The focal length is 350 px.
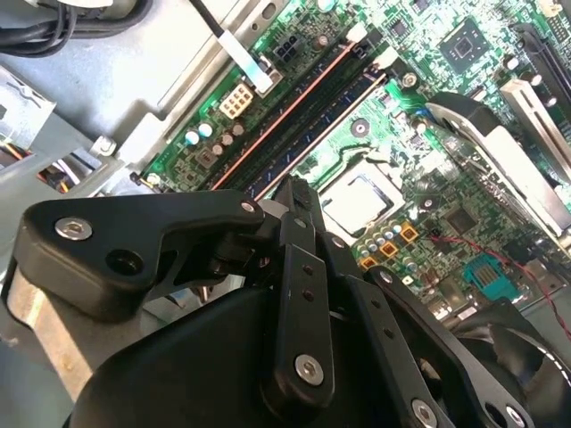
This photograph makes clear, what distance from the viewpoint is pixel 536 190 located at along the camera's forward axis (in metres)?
0.167

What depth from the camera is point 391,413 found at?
6.3cm

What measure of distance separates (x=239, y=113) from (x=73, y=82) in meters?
0.112

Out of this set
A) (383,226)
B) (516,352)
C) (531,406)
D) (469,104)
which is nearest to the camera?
(469,104)

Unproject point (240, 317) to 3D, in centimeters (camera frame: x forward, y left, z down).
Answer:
(7.6, 0.9, 2.3)

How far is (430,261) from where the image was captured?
0.897 ft

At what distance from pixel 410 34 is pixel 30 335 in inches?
8.54

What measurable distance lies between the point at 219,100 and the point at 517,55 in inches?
6.95

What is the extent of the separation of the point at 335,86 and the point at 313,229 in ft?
0.388

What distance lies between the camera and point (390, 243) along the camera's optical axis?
25.7cm

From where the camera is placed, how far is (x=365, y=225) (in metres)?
0.251

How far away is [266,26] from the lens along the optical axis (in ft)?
0.661

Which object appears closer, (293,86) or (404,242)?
(293,86)

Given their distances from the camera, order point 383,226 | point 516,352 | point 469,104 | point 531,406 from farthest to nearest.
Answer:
1. point 383,226
2. point 516,352
3. point 531,406
4. point 469,104

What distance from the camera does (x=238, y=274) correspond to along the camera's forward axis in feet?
0.362

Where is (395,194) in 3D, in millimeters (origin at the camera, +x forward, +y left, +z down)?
(241, -76, -13)

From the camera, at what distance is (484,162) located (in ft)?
0.542

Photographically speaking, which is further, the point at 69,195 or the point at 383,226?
the point at 383,226

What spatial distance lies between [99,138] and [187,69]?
0.227 ft

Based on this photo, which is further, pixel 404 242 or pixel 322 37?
pixel 404 242

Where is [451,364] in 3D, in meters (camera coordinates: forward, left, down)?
(0.089, -0.042, 0.038)

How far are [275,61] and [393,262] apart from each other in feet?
0.558

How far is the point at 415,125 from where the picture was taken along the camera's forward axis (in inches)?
8.73
